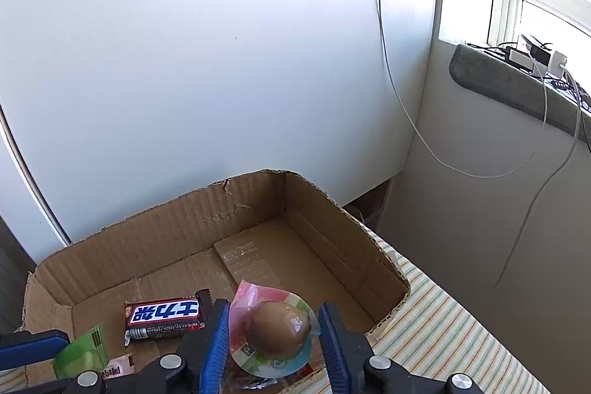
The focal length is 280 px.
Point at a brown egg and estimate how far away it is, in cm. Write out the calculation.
Location: (277, 329)
Edge pixels: (247, 317), (305, 341)
Apparent span = √((305 − 247)² + (341 − 317)²) = 63 px
Real span ≈ 2.7 cm
Depth = focal length × real span ÷ apparent span = 280 × 2.7 ÷ 63 = 12.0 cm
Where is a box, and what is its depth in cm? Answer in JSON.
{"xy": [262, 227], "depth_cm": 28.2}
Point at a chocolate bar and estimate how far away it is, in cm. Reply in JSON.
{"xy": [160, 319], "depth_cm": 19.2}
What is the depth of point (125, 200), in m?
0.241
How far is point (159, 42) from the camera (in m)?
0.173
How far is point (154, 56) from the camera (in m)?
0.178
